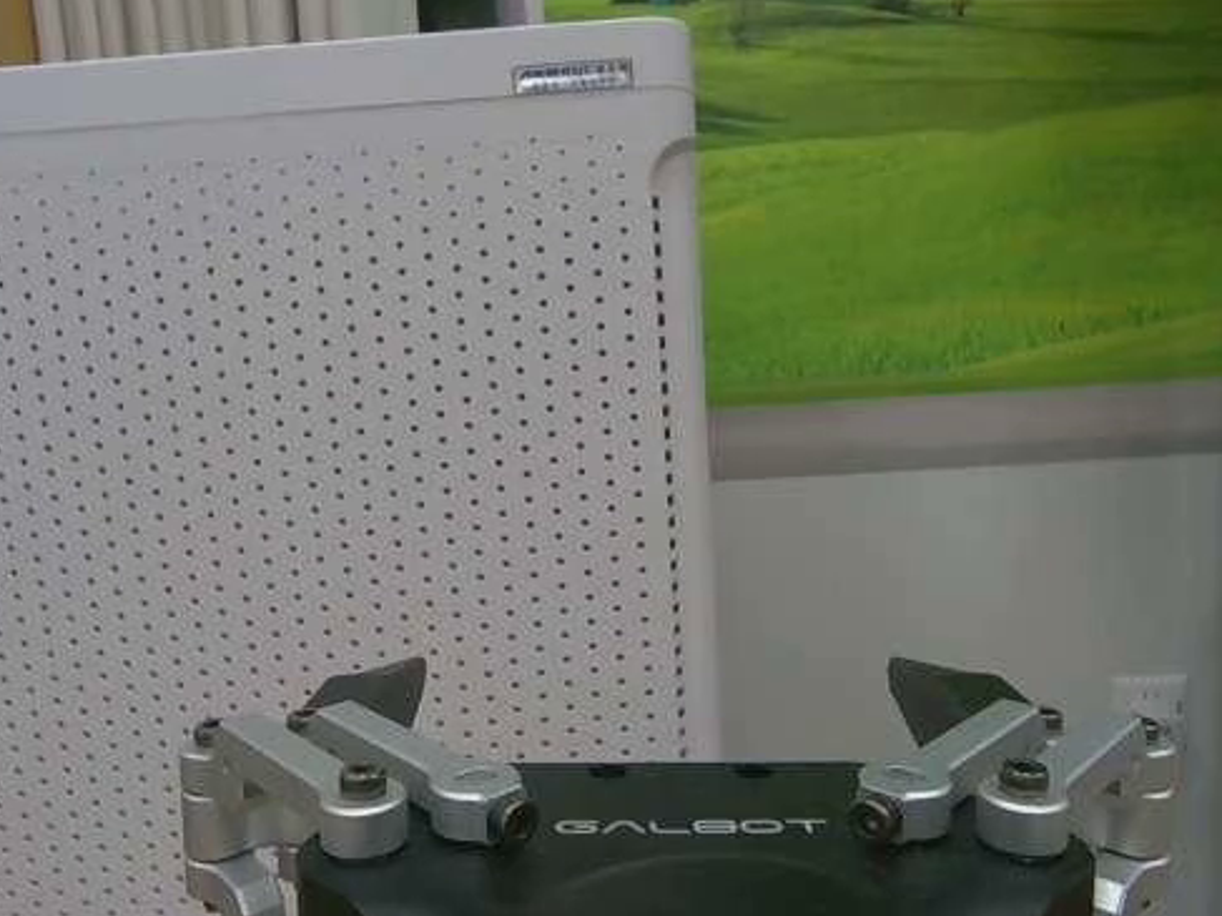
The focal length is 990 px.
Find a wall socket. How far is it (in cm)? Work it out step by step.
Pixel: (1160, 698)
Opposite edges: (1115, 710), (1185, 710)
Apparent size = 1185 - 1115 = 70 px
True size ≈ 7.7 cm
Depth = focal length * true size / apparent size = 990 * 7.7 / 70 = 108.9 cm
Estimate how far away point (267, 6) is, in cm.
93.4
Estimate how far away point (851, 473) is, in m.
1.126
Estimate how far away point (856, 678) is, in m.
1.162
